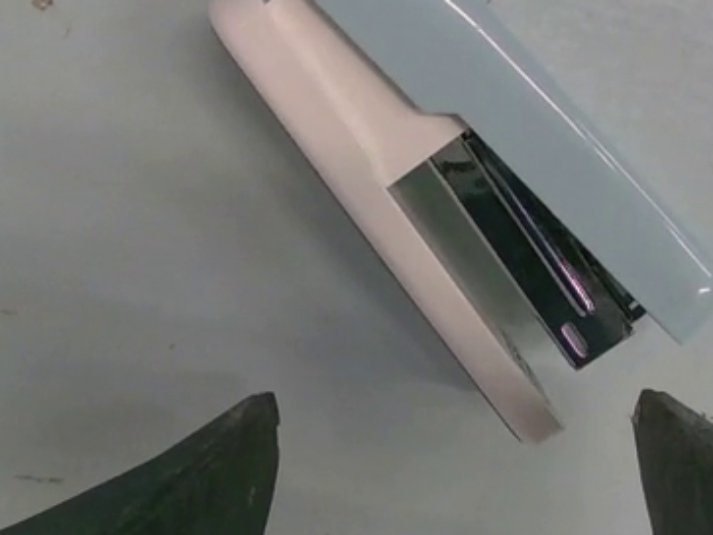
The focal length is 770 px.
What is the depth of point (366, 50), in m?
0.131
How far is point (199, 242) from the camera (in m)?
0.164
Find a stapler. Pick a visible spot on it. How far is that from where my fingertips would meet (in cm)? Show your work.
Where the fingertips would meet: pixel (454, 363), depth ≈ 14.9 cm
Stapler: pixel (490, 195), depth ≈ 14.6 cm
Ahead = object depth - fingertip depth = 14.6 - 14.9 = -0.3 cm
Right of the fingertips ≈ 0.7 cm
Down from the fingertips ≈ -3.2 cm
Distance = sqrt(ahead^2 + right^2 + down^2) = sqrt((-0.3)^2 + 0.7^2 + (-3.2)^2) = 3.3 cm
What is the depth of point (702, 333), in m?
0.180
